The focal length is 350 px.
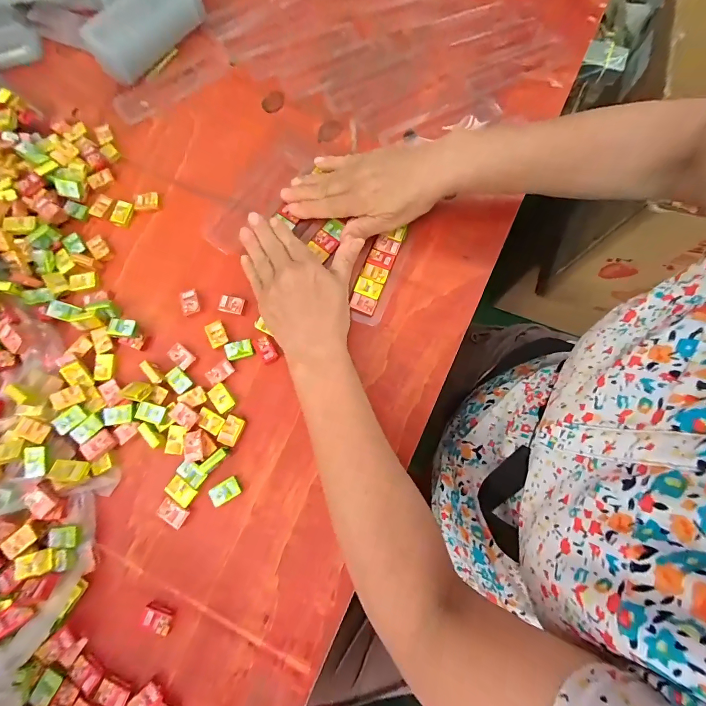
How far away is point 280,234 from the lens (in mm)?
347

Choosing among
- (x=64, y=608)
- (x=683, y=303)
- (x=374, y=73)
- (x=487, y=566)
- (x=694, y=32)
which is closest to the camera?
(x=683, y=303)

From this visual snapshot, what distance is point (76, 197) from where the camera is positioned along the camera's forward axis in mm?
375

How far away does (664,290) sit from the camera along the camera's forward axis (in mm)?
243

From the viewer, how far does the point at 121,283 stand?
14.34 inches

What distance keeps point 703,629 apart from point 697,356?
136 mm

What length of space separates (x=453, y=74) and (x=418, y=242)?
0.219 metres

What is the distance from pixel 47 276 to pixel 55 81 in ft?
0.878

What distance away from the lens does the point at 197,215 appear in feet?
1.255

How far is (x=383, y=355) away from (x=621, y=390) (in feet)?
0.615

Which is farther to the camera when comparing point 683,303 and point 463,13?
point 463,13

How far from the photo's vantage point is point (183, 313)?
0.355m

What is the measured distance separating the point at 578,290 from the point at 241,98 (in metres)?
0.618

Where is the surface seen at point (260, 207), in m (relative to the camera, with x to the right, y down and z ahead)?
(-0.100, -0.157, 0.383)

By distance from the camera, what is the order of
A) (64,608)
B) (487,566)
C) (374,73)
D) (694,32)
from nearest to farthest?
(64,608), (487,566), (374,73), (694,32)

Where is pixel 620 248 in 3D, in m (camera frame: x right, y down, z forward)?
(0.392, -0.153, 0.519)

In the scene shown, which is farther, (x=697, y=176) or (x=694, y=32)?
(x=694, y=32)

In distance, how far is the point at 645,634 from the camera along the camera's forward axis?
0.148 metres

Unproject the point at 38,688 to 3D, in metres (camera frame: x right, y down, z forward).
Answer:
(-0.247, 0.263, 0.278)

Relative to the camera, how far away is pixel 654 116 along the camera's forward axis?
28.6 cm

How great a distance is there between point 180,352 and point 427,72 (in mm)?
422

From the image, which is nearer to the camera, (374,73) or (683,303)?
(683,303)

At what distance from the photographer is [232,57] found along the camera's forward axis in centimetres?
42.6
